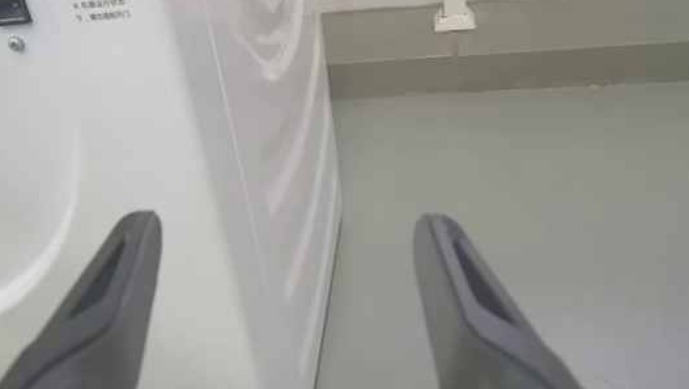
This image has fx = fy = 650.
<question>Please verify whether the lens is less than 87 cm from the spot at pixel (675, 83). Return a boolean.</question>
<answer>false</answer>
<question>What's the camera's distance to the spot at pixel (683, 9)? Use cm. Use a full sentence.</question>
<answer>Looking through the camera, the spot at pixel (683, 9) is about 119 cm away.</answer>
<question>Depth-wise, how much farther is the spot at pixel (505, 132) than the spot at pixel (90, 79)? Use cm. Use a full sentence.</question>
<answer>The distance from the camera to the spot at pixel (505, 132) minus the distance to the spot at pixel (90, 79) comes out to 74 cm.</answer>
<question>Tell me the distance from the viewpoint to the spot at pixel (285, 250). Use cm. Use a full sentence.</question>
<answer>The photo places the spot at pixel (285, 250) at a depth of 55 cm.</answer>
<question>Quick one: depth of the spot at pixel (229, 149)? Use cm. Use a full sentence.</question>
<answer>Relative to the camera, the spot at pixel (229, 149) sits at a depth of 40 cm.</answer>
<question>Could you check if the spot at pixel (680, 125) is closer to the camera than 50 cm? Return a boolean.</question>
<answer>false</answer>
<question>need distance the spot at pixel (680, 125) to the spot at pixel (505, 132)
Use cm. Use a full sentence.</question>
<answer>The segment joining the spot at pixel (680, 125) and the spot at pixel (505, 132) has a length of 25 cm.</answer>
